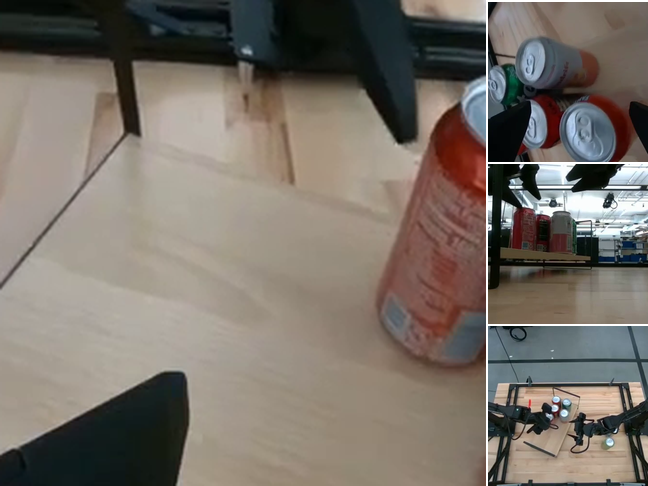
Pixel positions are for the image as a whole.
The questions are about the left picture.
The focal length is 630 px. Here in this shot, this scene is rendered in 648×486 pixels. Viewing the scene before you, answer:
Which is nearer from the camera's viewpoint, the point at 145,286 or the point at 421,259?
the point at 421,259

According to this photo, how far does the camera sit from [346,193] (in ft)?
1.395

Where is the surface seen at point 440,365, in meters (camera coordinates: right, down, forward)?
(0.096, 0.059, 0.291)

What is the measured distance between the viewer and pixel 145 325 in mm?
303

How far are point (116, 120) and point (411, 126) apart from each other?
0.936 feet

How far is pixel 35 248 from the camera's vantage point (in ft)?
1.075

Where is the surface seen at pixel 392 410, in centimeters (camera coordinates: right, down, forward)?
(6.8, 7.6, 27.6)

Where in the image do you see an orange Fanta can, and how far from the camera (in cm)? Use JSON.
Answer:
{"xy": [483, 226], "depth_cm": 22.3}

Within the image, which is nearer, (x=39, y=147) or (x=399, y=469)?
(x=399, y=469)

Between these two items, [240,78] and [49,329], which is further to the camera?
[240,78]

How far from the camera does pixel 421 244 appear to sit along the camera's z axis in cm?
24.1

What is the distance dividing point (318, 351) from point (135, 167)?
15.6 cm

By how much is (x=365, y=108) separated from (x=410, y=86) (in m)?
0.282

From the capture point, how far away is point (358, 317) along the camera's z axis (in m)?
0.312

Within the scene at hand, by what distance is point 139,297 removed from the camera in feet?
1.027

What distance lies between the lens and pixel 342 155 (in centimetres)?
45.3

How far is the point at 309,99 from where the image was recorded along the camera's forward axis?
496mm

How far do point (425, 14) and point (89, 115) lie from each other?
332mm
